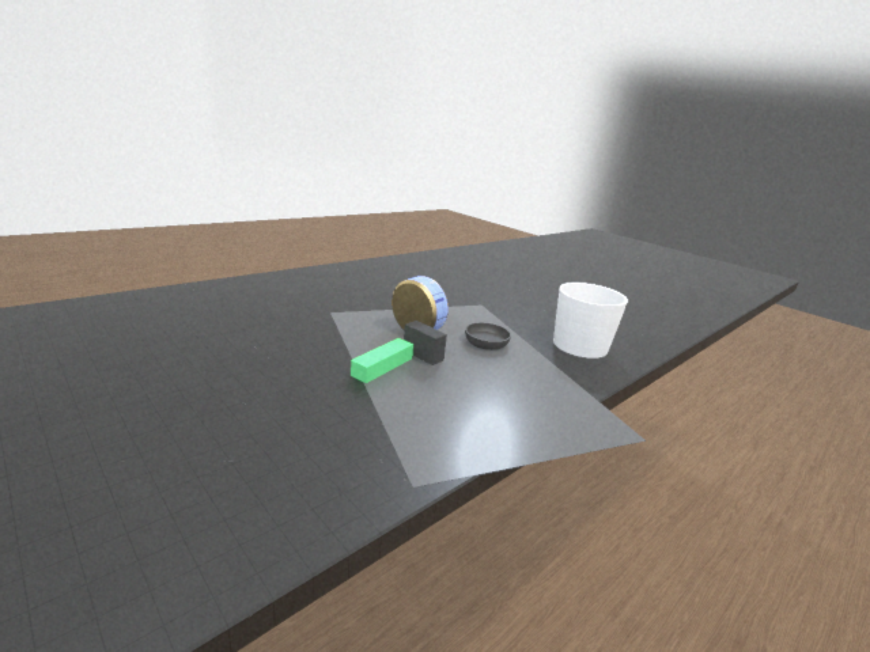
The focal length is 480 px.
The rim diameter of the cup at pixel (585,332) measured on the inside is 90 millimetres.
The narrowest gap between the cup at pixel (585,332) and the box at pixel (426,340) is 187 millimetres.
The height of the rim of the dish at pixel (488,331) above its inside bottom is 13 millimetres.
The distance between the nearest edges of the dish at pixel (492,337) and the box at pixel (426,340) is 64 millimetres.
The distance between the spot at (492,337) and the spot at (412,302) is 135 millimetres.
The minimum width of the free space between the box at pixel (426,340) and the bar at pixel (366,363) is 7 millimetres.
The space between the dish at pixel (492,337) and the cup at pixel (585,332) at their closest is 72 millimetres.
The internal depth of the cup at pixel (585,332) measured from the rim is 79 millimetres.
